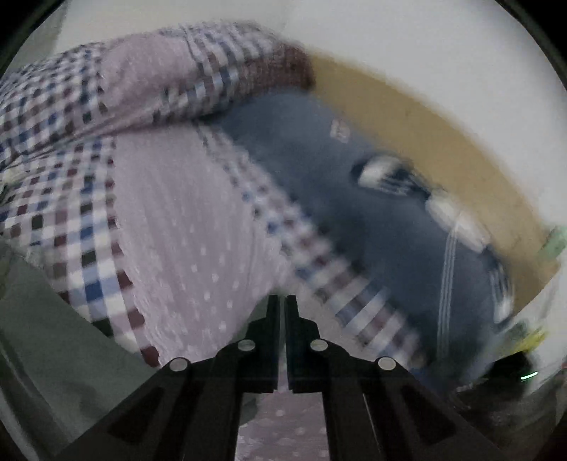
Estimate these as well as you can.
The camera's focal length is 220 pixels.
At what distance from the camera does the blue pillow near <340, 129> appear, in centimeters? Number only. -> 47
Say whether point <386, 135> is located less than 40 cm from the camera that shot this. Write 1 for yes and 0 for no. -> 0
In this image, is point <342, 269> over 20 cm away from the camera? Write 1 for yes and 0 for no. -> 1
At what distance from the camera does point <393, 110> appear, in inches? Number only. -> 20
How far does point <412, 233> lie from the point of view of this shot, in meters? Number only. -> 0.31
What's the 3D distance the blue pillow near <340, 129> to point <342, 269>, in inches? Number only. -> 14
